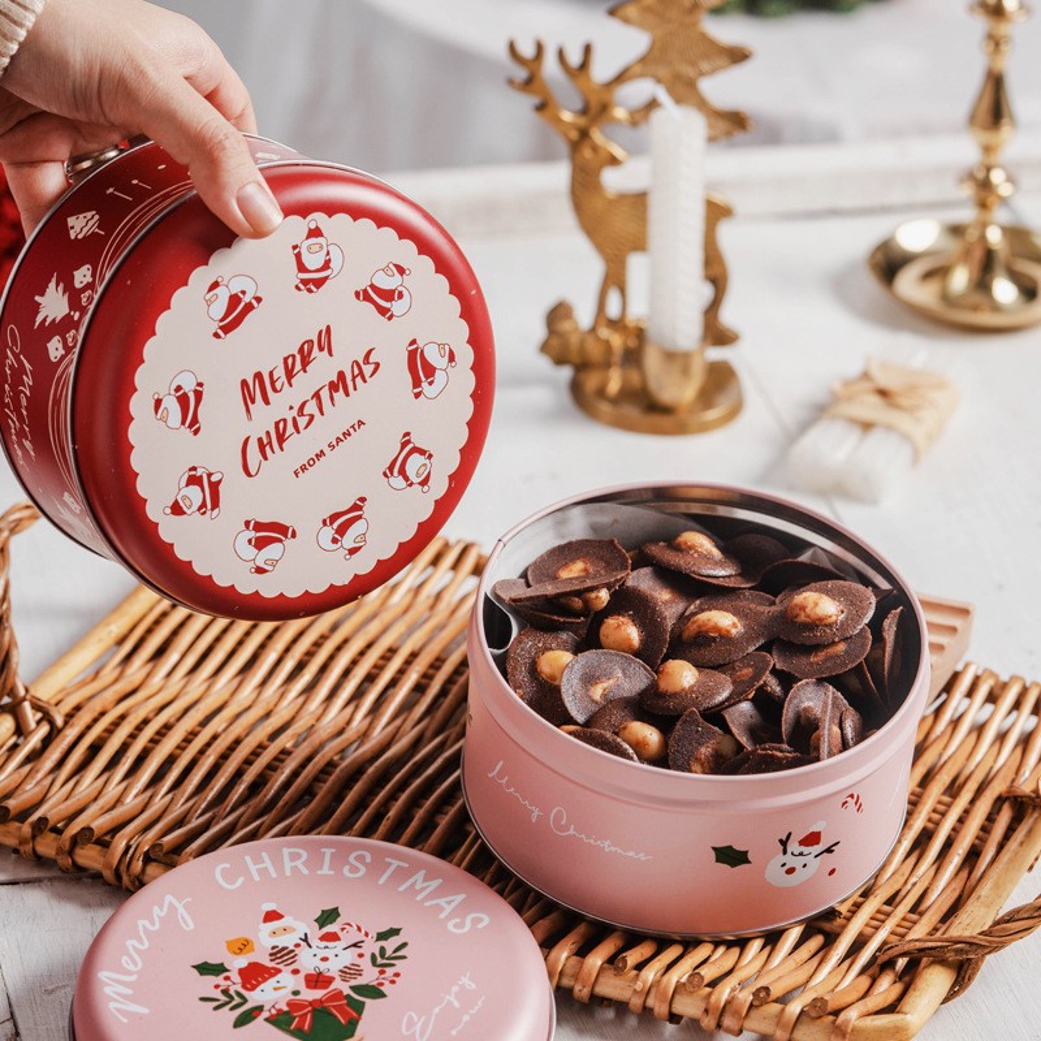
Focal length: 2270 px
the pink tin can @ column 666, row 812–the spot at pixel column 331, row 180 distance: 22.8 centimeters.
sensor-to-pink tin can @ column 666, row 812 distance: 72.8 centimeters.
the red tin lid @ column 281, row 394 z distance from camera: 72.1 centimeters.
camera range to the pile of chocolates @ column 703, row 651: 77.8 centimeters.
